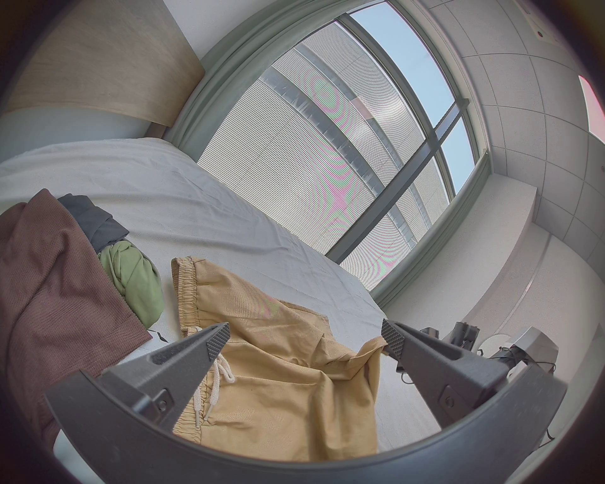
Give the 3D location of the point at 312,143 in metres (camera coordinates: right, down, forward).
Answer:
(0.067, -0.697, 1.042)

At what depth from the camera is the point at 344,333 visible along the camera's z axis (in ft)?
1.68

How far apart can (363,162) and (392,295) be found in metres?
1.48

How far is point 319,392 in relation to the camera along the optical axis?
0.734 feet

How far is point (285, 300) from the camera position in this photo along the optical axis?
438 mm

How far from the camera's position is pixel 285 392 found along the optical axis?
0.650 ft

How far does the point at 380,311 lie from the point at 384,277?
0.64 meters

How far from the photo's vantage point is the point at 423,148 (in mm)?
1243

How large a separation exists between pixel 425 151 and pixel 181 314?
197.6 cm

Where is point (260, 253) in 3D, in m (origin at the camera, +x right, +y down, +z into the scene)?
(-0.146, 0.036, 0.556)

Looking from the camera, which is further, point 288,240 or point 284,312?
point 288,240

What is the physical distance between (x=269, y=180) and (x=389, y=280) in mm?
1539

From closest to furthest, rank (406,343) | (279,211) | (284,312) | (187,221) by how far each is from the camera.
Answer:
(406,343) → (284,312) → (187,221) → (279,211)

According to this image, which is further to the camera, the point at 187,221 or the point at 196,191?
the point at 196,191

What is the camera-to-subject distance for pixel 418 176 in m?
1.36

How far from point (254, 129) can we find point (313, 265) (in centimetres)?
93.2

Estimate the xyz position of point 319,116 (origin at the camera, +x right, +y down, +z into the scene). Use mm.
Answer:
(114, -879, 962)

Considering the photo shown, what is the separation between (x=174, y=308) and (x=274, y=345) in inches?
6.78

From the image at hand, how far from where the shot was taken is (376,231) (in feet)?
4.83

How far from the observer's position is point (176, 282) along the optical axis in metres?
0.23

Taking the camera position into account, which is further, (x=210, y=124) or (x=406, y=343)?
(x=210, y=124)

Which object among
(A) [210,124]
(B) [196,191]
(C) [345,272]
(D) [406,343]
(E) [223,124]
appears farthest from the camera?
(C) [345,272]

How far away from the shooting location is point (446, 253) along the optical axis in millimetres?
1572
